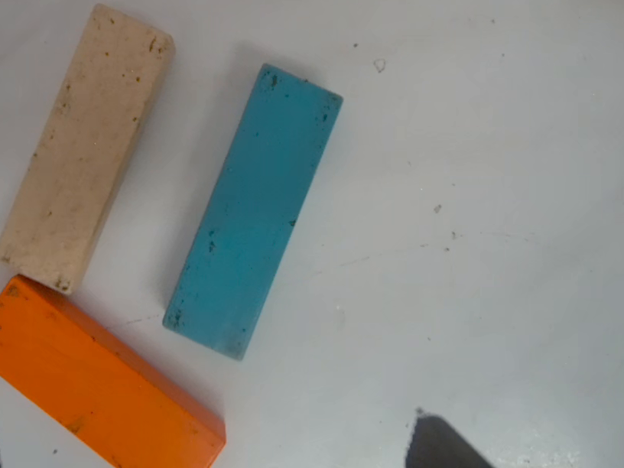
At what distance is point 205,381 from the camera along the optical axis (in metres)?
0.190

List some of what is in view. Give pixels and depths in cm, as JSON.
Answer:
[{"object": "orange block", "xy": [98, 393], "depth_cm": 16.9}, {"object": "teal block", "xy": [251, 213], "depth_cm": 17.2}]

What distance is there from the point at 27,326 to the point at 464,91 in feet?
0.559

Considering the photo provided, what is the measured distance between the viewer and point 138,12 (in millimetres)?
169

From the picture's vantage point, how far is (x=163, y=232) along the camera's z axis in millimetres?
181

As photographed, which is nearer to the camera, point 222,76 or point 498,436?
point 222,76

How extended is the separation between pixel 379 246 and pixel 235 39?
87 millimetres

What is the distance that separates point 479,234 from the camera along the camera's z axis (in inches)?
7.94

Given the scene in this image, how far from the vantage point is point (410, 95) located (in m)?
0.191

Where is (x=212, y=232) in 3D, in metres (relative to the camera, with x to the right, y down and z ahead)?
(-0.034, -0.001, 0.171)

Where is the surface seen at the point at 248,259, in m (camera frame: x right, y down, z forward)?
(-0.022, 0.007, 0.174)

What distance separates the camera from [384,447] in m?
0.204

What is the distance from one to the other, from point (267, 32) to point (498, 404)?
14.9 cm

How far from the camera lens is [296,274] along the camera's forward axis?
0.192 meters

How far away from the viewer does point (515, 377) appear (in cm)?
21.0

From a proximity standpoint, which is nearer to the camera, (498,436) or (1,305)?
(1,305)

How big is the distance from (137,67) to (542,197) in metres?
0.149
